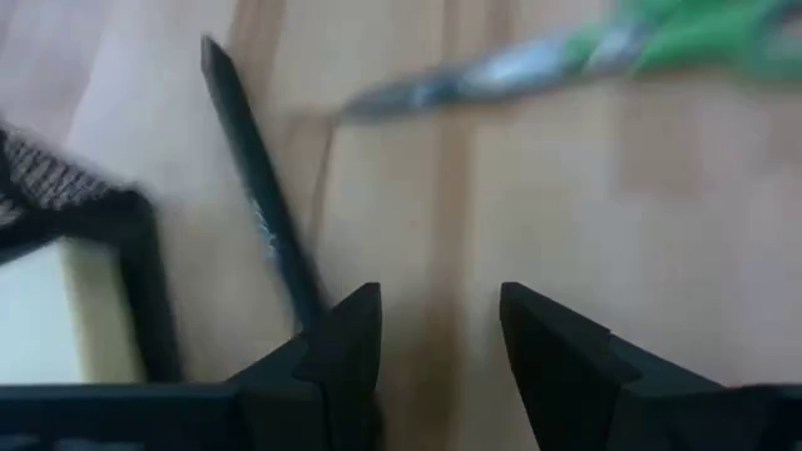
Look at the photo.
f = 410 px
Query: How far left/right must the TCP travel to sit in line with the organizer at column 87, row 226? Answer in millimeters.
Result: Left by 96 mm.
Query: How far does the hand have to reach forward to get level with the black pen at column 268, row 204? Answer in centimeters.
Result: 1.8 cm.
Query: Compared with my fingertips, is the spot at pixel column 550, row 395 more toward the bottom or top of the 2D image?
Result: Bottom.
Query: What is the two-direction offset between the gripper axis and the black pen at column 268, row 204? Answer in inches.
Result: Left by 2.0 in; up by 0.8 in.
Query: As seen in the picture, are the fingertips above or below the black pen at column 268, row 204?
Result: Below.
